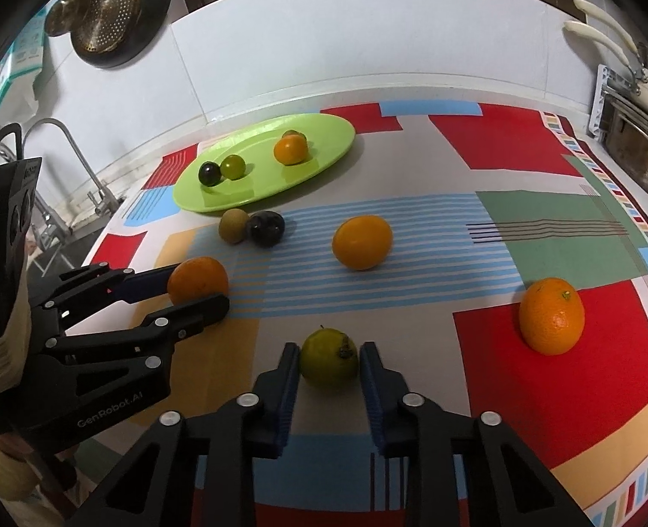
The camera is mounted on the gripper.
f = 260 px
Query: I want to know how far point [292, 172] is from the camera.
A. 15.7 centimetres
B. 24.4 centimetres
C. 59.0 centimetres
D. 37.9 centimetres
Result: B. 24.4 centimetres
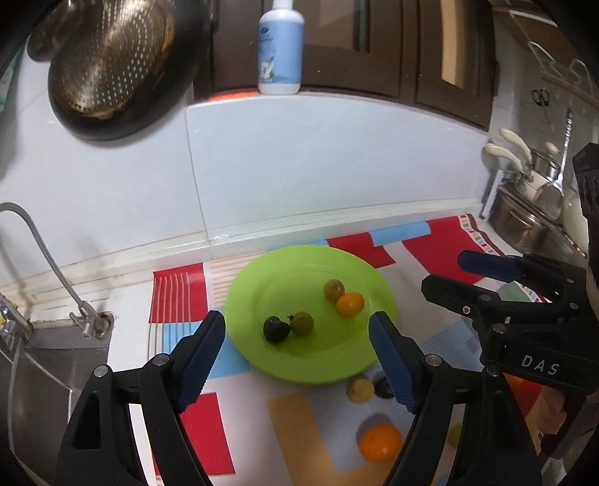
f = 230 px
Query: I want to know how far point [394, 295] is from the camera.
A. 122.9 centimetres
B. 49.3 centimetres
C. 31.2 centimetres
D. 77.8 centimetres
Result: C. 31.2 centimetres
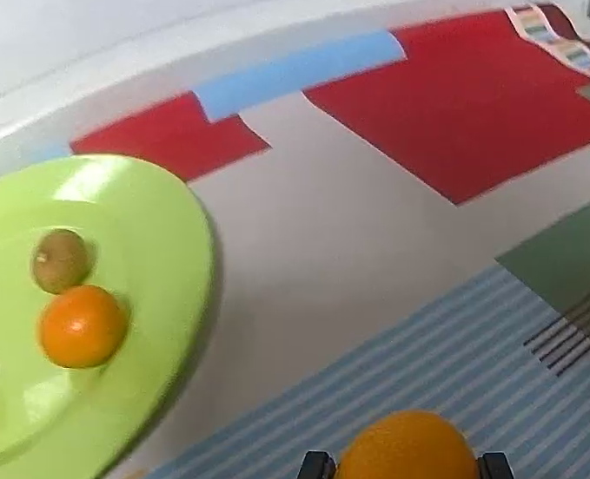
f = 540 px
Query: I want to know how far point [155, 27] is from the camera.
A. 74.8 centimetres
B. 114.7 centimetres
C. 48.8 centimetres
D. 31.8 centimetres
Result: D. 31.8 centimetres
